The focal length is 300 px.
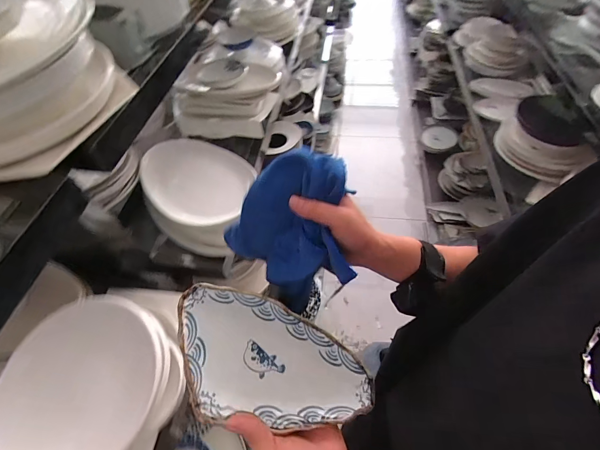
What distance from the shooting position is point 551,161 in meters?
1.209

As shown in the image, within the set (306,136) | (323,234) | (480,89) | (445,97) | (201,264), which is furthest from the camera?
(445,97)

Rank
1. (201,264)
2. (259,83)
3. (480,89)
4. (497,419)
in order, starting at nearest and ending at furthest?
(497,419), (201,264), (259,83), (480,89)

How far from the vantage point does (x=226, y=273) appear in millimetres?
738

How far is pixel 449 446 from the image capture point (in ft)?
0.846

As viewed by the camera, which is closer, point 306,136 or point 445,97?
point 306,136

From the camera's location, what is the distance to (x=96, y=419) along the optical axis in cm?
43.2

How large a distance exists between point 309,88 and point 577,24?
1278mm

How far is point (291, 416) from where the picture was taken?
32.0 centimetres

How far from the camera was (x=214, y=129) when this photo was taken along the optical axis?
93.1cm

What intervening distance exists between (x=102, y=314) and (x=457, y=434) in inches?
20.32

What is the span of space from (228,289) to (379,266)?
0.188 m

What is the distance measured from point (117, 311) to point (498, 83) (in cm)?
193.2

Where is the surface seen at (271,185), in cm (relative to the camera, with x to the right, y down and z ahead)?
(-3.3, -4.6, 35.6)

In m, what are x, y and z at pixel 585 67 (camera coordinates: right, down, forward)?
(1.218, -0.672, 1.300)

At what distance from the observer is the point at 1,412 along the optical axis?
416 millimetres

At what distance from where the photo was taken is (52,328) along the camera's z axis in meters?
0.480

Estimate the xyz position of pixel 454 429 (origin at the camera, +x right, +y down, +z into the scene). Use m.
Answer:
(0.132, 0.175, 0.260)

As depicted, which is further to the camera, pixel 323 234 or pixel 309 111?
pixel 309 111

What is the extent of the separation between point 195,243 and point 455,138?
1850 mm

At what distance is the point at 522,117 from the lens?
4.510 ft

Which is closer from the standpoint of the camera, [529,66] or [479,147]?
[479,147]

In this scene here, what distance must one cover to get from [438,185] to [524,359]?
1801 millimetres
